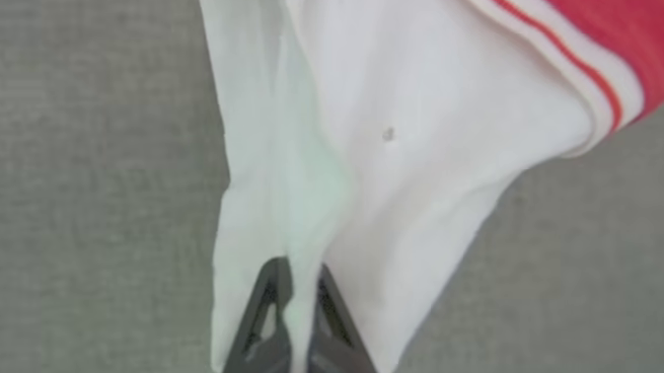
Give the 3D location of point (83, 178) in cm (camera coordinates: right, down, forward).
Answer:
(-7.0, -0.2, 13.7)

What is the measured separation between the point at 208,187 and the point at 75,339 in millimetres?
60

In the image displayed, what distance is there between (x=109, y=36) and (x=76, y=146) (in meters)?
0.03

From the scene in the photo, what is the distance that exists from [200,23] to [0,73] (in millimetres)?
56

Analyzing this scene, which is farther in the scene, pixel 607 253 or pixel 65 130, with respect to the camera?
pixel 607 253

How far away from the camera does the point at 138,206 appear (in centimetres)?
14.1

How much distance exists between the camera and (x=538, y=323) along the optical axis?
178 millimetres

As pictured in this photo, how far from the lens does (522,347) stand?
178mm

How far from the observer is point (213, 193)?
0.476 feet

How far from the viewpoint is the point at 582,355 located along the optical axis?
0.18 m

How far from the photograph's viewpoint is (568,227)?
0.570 ft

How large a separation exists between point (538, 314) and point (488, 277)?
0.03 m

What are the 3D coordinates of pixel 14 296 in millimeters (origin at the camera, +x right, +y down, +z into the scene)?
(-91, 32, 137)

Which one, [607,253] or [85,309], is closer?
[85,309]

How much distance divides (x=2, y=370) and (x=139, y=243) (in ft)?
0.18

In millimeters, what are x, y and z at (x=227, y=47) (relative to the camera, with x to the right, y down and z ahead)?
(-28, -38, 135)

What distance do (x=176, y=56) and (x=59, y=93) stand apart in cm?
3.4

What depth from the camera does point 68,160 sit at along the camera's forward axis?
13.5 cm

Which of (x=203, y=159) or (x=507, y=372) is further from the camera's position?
(x=507, y=372)

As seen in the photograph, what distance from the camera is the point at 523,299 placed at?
175 millimetres

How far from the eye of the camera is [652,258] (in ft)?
0.60
